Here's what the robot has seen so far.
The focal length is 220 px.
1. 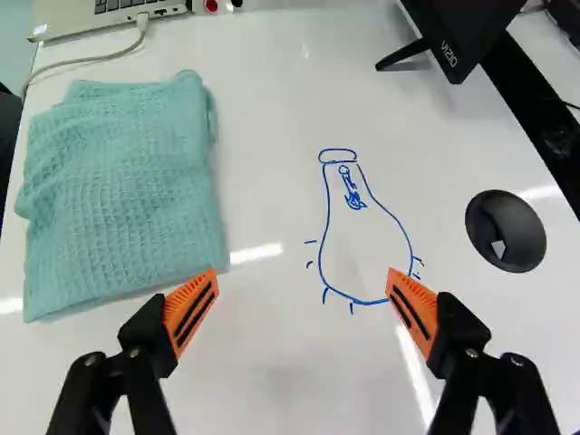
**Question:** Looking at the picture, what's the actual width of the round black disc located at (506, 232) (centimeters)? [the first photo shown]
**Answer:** approximately 9.0 centimeters

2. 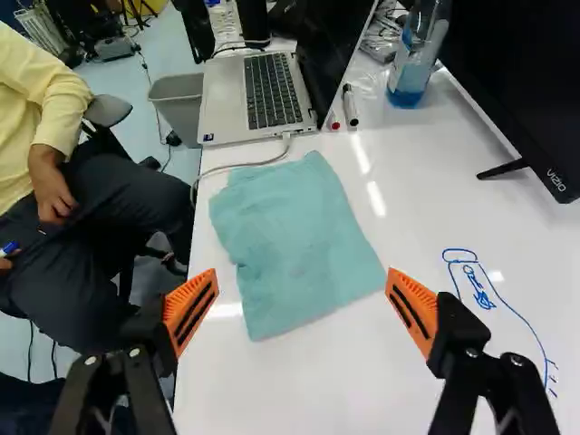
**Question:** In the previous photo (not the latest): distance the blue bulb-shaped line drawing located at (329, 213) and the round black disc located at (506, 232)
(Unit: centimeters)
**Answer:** approximately 18.5 centimeters

